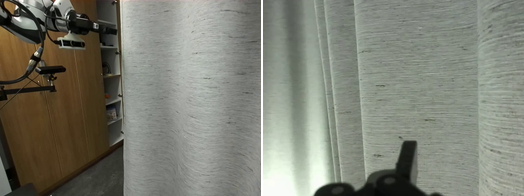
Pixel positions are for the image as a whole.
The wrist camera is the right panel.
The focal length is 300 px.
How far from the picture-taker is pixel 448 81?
0.343m

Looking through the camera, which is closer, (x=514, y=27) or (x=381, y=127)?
(x=514, y=27)

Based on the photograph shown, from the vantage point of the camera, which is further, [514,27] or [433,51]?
[433,51]

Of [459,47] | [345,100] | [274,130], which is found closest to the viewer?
[459,47]

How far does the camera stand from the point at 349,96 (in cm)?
47.0

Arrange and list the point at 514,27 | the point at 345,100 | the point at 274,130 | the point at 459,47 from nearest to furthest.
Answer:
1. the point at 514,27
2. the point at 459,47
3. the point at 345,100
4. the point at 274,130

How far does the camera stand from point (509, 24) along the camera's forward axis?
18.2 cm

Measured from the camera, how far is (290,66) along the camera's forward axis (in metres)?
1.193

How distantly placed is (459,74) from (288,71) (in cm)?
97.6

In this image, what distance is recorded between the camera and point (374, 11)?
36.9cm

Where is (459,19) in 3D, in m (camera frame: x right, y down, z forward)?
(0.075, -0.089, 0.335)

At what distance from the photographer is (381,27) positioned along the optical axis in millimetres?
366

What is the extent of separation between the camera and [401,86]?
1.186 ft

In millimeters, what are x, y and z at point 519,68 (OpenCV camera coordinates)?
(80, -19, 180)

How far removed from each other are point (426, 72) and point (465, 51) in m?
0.051

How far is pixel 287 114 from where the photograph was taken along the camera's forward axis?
120.9 cm

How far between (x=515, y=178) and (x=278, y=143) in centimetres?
115.3

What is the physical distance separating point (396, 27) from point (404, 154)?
0.247m

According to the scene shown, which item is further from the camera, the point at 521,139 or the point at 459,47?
the point at 459,47

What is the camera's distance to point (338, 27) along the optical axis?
0.469m

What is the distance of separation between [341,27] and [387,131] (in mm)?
187

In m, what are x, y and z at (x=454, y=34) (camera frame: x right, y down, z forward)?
(0.070, -0.073, 0.337)

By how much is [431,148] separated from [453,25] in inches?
5.81
